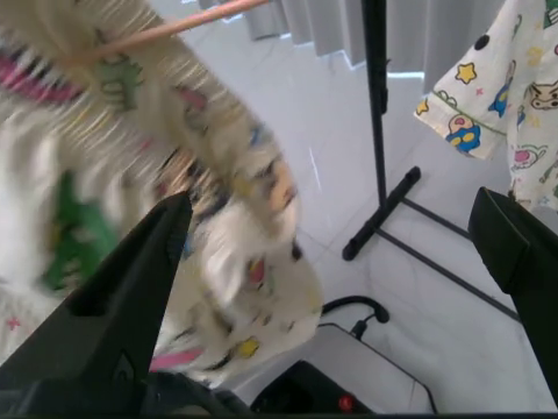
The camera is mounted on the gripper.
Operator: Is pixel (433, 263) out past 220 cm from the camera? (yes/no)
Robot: no
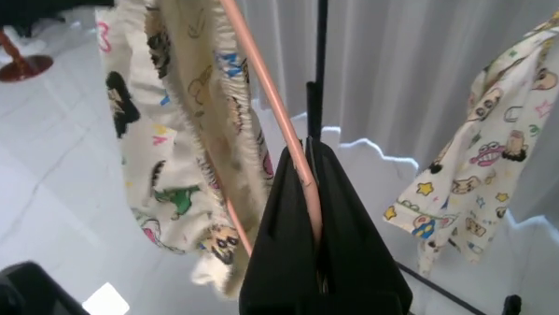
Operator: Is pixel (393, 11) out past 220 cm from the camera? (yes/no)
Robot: no
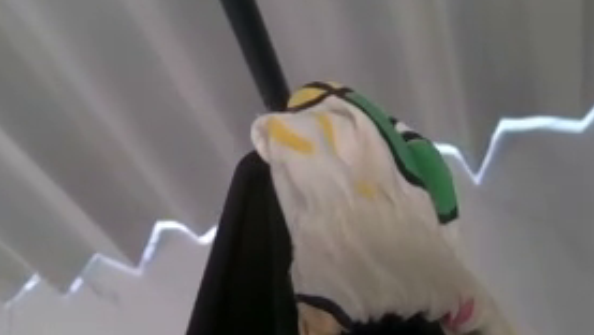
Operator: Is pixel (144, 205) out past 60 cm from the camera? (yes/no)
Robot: yes
